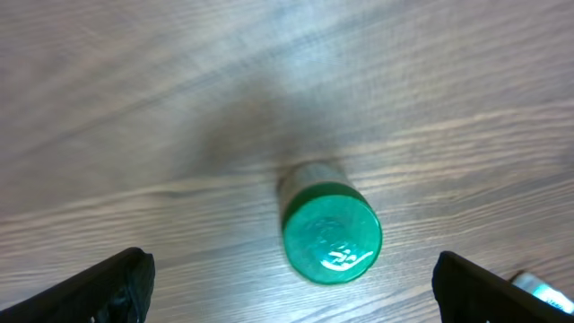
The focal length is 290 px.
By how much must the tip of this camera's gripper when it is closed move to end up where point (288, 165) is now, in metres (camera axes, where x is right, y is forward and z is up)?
(0.001, 0.163, 0.031)

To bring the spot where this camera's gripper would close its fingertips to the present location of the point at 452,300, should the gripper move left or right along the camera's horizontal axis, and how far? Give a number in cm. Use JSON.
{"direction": "right", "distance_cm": 5.0}

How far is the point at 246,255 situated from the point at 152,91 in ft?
0.55

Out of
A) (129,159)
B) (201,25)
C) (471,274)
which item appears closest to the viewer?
(471,274)

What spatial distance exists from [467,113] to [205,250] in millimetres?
269

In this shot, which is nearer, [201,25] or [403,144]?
[201,25]

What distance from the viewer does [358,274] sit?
0.19 metres

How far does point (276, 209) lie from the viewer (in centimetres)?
26.8

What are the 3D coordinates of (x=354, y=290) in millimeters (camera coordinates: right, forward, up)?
(68, 295, -130)

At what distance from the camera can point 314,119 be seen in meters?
0.25

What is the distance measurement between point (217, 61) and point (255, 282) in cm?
20.7

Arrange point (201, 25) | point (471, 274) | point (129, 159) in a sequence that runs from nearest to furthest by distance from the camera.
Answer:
point (471, 274) → point (201, 25) → point (129, 159)

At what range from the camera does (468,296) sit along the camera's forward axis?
0.08m

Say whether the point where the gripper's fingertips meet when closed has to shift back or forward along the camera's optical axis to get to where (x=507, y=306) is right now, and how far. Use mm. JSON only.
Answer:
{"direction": "back", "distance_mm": 30}

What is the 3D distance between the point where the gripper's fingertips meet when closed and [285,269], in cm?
20.2

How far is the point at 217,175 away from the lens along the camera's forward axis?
25.7 centimetres

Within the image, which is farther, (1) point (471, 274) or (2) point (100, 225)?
(2) point (100, 225)

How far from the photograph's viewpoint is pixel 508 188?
0.28 metres

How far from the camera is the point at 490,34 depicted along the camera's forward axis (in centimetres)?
24.0

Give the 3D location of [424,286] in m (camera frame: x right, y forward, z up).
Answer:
(0.141, 0.299, -0.129)

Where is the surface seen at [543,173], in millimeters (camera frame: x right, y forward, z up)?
(244, 275, -11)

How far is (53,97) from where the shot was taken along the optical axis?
0.23m

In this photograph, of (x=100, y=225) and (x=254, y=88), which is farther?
(x=100, y=225)

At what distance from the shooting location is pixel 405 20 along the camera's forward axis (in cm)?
23.4

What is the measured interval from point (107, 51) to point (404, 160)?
0.26 meters

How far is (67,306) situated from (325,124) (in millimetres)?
214

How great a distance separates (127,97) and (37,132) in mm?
82
